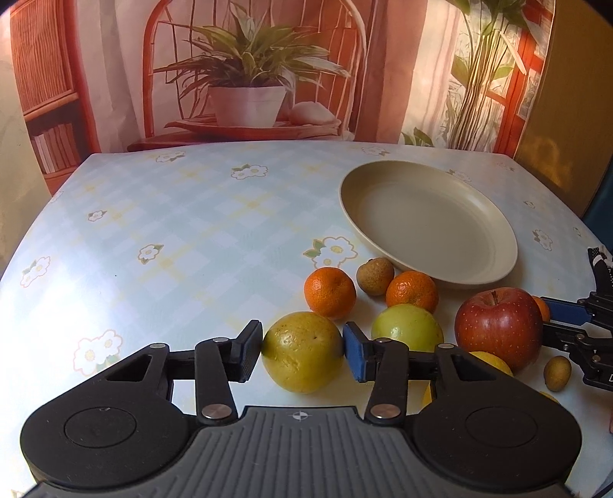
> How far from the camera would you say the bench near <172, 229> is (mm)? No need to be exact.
256 millimeters
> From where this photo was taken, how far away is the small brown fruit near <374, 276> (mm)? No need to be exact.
200 millimeters
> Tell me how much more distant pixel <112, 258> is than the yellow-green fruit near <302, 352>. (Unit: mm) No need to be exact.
97 millimeters
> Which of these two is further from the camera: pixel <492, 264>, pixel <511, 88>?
Pixel <511, 88>
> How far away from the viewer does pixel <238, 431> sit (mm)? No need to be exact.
53 millimeters
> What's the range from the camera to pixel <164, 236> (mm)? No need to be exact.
248 millimeters
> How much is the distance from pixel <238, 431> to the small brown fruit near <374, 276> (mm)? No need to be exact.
163 millimeters
